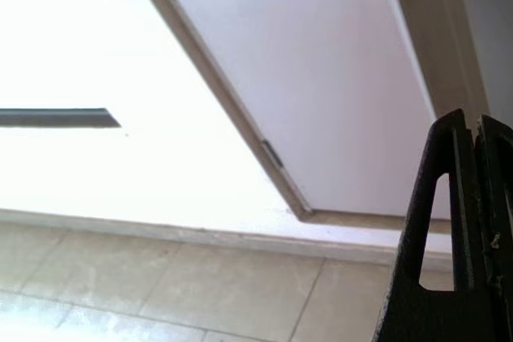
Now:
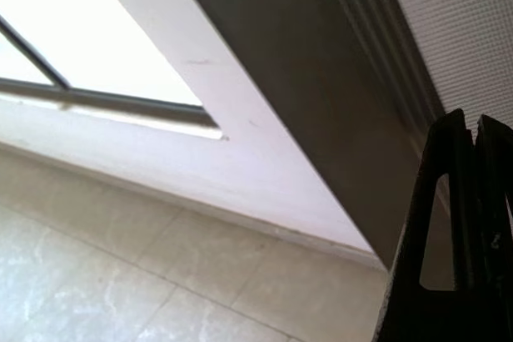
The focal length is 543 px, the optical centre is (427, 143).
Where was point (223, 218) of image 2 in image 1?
[119, 231]
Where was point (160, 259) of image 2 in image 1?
[49, 283]
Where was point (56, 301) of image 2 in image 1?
out of view
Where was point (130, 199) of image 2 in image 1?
[4, 230]
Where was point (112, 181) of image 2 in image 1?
out of view
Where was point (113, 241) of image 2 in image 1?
out of view
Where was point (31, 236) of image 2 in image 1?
out of view
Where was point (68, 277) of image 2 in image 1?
out of view
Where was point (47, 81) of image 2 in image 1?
out of view
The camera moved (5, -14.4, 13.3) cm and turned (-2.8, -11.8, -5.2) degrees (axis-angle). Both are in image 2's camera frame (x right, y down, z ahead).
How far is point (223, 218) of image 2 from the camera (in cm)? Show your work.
Same point in image 1: (119, 231)
Lens distortion: small
Without the rotation = (119, 231) rotated by (2.8, 11.8, 5.2) degrees = (249, 177)
Shift in y = 177 − 218 = -41 px
Pixels from centre = 177 − 143 = 34 px
Depth = (focal length × move down − pixels from centre × move ahead) / shift = (543 × (-14.4) − 34 × 13.3) / (-41) = (-7819.2 − 452.2) / (-41) = -8271.4 / (-41) = 201.7 cm
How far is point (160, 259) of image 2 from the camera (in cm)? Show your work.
Same point in image 1: (49, 283)
Lens distortion: small
Without the rotation = (49, 283) rotated by (2.8, 11.8, 5.2) degrees = (190, 215)
Shift in y = 215 − 259 = -44 px
Pixels from centre = 215 − 143 = 72 px
Depth = (focal length × move down − pixels from centre × move ahead) / shift = (543 × (-14.4) − 72 × 13.3) / (-44) = (-7819.2 − 957.6) / (-44) = -8776.8 / (-44) = 199.5 cm
